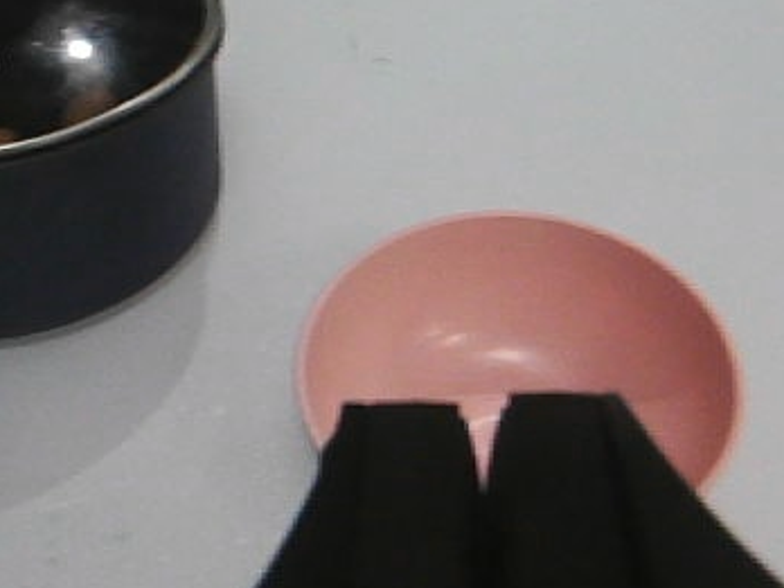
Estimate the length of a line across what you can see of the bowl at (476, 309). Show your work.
Real span ~ 13.3 cm
Edges: (306, 321), (735, 362)
Span in pixels = sqrt((735 - 306)**2 + (362 - 321)**2) = 431 px
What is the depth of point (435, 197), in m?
0.48
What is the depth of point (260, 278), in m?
0.44
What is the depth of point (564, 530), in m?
0.09
